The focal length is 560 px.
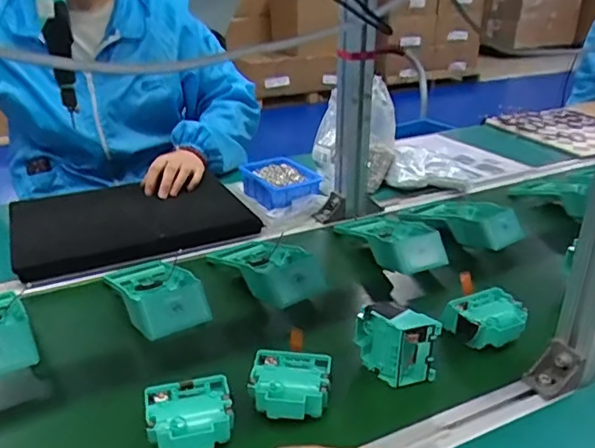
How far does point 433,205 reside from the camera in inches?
35.56

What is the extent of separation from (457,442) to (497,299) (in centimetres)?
19.5

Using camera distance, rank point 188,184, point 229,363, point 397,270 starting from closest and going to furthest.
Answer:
point 229,363 → point 397,270 → point 188,184

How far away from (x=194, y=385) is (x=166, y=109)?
2.348 ft

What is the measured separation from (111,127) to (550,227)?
0.784 metres

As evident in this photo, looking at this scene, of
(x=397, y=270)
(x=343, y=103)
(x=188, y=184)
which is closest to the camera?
(x=397, y=270)

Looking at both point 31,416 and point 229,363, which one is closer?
point 31,416

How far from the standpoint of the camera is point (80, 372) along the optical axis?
580mm

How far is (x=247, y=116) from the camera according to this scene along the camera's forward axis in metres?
1.144

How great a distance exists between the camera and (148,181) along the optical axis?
92.3 cm

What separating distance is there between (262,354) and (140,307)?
0.504 feet

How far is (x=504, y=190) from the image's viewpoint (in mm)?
1001

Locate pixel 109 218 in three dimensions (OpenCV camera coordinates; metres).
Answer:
(-0.286, -0.008, 0.849)

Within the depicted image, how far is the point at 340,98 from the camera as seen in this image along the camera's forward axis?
0.852m

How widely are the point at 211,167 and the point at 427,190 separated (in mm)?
403

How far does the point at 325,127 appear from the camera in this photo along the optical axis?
1071mm

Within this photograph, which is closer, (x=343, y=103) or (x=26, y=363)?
(x=26, y=363)

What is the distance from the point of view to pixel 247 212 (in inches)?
35.21

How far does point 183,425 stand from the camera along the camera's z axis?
18.53 inches

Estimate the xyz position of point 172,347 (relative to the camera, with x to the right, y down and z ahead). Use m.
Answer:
(-0.139, 0.137, 0.617)

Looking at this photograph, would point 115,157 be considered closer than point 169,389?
No

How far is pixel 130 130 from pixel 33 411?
64.2cm

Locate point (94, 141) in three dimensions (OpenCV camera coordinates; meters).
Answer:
(-0.370, -0.150, 1.016)
